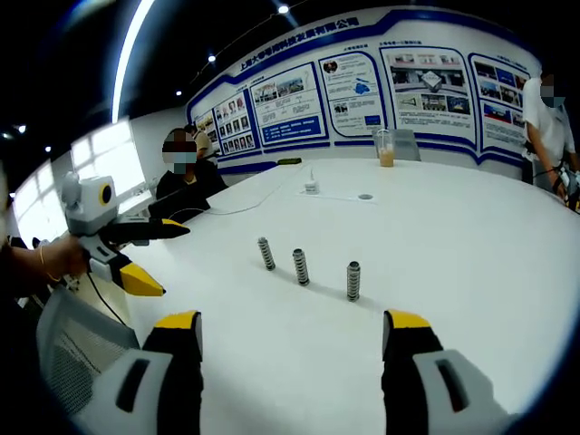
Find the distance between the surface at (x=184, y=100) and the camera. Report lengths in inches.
138.1 in
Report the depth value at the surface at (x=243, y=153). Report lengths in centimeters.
326.2 cm
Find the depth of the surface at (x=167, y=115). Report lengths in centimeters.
336.9 cm
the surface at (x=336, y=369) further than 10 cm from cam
Yes
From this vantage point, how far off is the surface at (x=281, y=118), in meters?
2.434 m
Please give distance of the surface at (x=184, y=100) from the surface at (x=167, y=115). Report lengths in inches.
23.8 in
